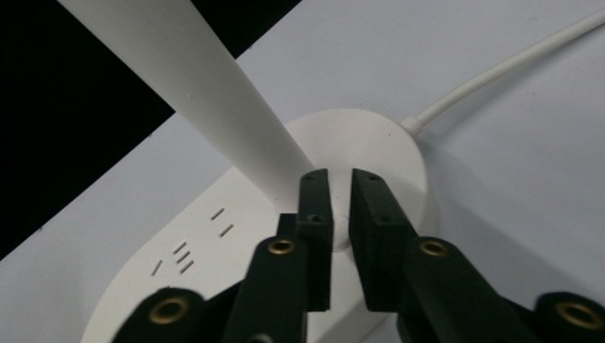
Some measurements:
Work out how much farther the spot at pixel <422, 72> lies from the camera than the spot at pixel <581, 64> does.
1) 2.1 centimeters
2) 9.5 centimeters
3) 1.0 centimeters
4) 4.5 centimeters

4)

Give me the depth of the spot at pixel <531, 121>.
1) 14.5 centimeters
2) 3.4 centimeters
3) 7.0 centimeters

1)

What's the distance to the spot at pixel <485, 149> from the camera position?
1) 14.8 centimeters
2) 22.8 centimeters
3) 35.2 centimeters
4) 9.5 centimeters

1)

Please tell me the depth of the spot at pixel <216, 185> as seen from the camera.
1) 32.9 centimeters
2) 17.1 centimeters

2)

